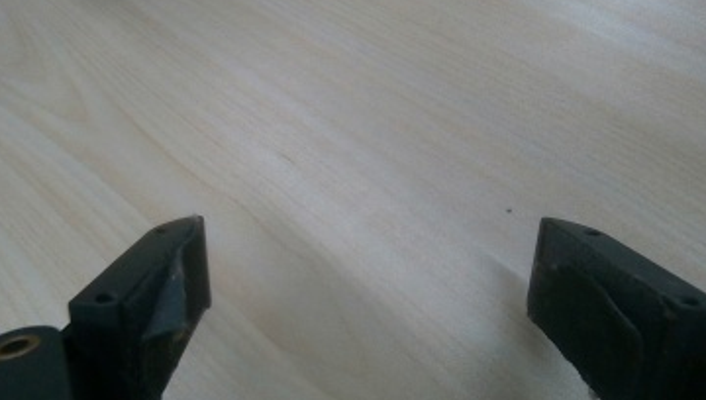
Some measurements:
Q: What's the depth to point (569, 297)? Roughly is fine.
A: 8 cm
Q: What's the depth to point (246, 157)? Roughly is fine.
A: 14 cm
Q: What's the depth to point (261, 373)? Roughly is fine.
A: 11 cm
Q: What's the depth to point (314, 297)? Roughly is fine.
A: 12 cm
Q: What's the depth to point (550, 175)? Roughly is fine.
A: 13 cm
Q: What's the depth to point (293, 389)? Roughly is fine.
A: 11 cm
Q: Distance of point (261, 373) relative to point (246, 157)? Roughly is fine.
A: 7 cm
Q: How far does point (550, 175) sit from point (293, 389)? Roughly is fine.
A: 9 cm
